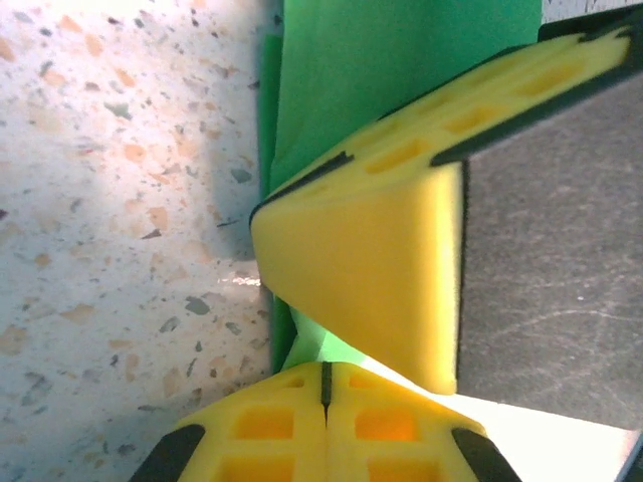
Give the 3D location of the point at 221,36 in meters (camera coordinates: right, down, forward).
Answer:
(-0.018, -0.037, 0.071)

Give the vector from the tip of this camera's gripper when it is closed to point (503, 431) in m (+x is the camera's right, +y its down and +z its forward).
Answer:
(0.076, 0.047, 0.072)

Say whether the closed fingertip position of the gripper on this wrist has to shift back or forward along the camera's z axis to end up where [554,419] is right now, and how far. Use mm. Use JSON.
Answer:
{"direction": "forward", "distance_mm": 107}

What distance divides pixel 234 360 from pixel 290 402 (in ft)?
0.054

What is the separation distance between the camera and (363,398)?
72mm

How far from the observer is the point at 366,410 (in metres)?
0.069

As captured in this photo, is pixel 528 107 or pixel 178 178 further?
pixel 178 178

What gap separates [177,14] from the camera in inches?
2.59

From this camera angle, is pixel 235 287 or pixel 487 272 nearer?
pixel 487 272

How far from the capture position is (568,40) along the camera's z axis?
0.217 feet

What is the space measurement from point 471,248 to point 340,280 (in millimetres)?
20

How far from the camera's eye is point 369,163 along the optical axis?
6.2 centimetres

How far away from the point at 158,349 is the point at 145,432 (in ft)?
0.051

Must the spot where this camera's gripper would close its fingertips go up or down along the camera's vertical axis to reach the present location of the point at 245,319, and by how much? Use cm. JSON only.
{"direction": "up", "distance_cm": 1.8}

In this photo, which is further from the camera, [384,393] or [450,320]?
[384,393]

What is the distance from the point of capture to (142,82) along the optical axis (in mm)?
64

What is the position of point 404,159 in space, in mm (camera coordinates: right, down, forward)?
(13, -13, 61)

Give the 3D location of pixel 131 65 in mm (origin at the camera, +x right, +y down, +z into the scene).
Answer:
(-31, -28, 62)

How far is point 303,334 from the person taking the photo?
8.6 centimetres

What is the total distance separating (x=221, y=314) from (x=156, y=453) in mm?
27

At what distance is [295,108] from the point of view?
0.081m

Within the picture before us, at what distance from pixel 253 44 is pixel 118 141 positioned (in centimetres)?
3.2

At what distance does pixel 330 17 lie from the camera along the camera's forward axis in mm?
83

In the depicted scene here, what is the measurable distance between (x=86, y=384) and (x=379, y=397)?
51 millimetres

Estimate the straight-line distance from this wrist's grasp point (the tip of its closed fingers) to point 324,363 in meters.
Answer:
0.009
